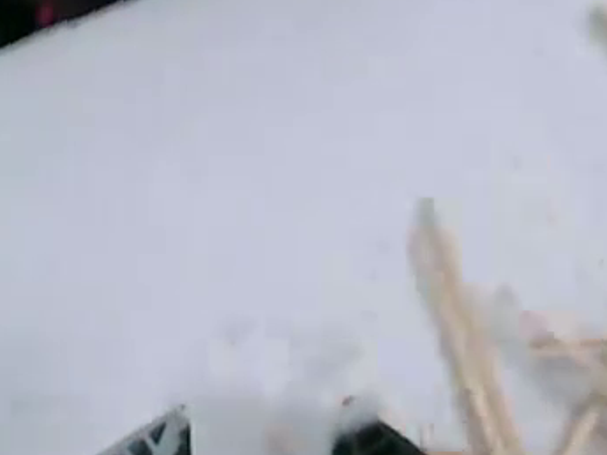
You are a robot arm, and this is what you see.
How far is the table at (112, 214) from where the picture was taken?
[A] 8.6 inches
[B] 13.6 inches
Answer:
[B] 13.6 inches
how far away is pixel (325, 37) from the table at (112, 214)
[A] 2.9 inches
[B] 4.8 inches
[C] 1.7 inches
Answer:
[B] 4.8 inches
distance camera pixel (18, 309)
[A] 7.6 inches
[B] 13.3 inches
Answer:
[B] 13.3 inches
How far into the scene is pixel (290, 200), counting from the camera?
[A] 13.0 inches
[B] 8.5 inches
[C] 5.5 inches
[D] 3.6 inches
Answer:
[A] 13.0 inches
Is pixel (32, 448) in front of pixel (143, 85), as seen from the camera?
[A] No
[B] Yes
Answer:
[B] Yes
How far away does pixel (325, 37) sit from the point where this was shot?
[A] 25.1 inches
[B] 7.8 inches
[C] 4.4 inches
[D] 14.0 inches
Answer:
[D] 14.0 inches
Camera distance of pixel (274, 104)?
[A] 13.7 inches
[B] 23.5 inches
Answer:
[A] 13.7 inches
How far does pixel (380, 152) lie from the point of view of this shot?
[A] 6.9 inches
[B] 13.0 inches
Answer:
[B] 13.0 inches
